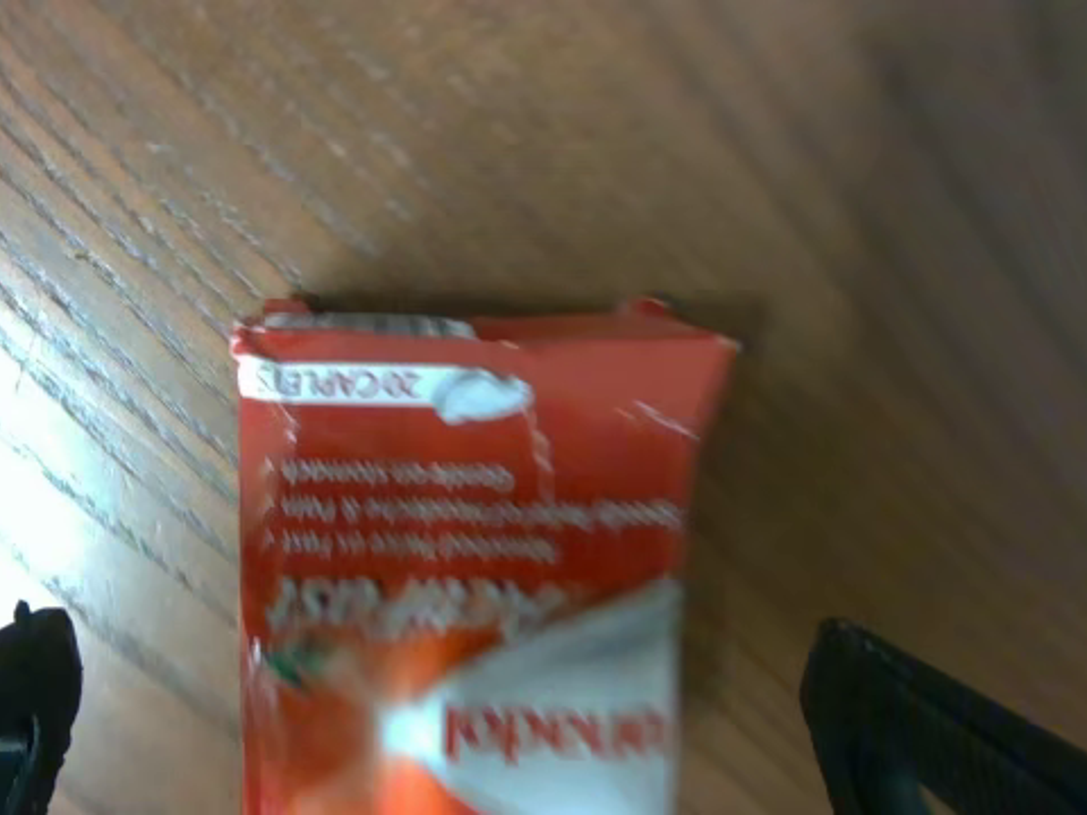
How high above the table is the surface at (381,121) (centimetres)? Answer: Its height is 0 cm.
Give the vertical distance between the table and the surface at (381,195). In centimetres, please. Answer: Its height is 0 cm.
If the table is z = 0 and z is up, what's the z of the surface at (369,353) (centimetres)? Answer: Its height is 3 cm.
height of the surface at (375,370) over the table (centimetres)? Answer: Its height is 4 cm.
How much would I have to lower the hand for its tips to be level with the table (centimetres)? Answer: I'd estimate 5 cm.
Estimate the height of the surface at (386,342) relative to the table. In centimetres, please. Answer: Its height is 3 cm.
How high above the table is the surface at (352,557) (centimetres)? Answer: It's 4 cm up.
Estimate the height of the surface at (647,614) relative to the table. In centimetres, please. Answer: Its height is 4 cm.
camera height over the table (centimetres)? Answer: The camera is at 13 cm.
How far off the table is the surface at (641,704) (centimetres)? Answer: Its height is 4 cm.
